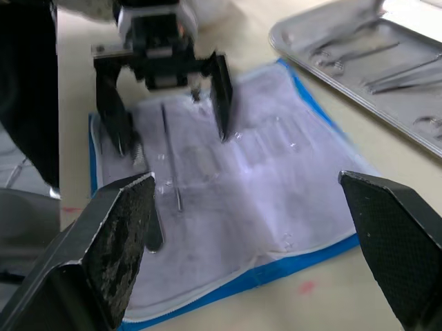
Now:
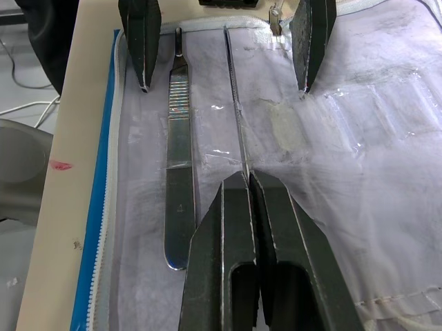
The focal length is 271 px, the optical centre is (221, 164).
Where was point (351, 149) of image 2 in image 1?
[244, 168]
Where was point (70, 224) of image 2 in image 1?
hidden
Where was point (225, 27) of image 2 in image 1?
[162, 103]
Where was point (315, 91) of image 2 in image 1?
[220, 138]
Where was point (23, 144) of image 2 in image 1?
[15, 205]
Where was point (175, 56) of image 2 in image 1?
[132, 128]
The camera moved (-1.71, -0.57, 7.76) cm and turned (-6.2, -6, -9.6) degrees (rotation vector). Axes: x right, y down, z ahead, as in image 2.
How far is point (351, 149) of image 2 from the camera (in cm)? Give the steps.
In image 1: (244, 168)
Lens distortion: small
Corrected for the turn = (244, 168) rotated by (6.2, 6, 9.6) degrees = (274, 145)
Disparity in x = 274 - 351 = -77 px
Pixels from centre = 274 - 221 = 53 px
Depth = (focal length * move right - pixels from centre * move ahead) / disparity = (271 * (-1.71) - 53 * 7.76) / (-77) = (-463.41 - 411.28) / (-77) = -874.69 / (-77) = 11.4 cm
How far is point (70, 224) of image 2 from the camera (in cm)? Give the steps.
In image 1: hidden, so can't triangulate
Depth: about 9.8 cm
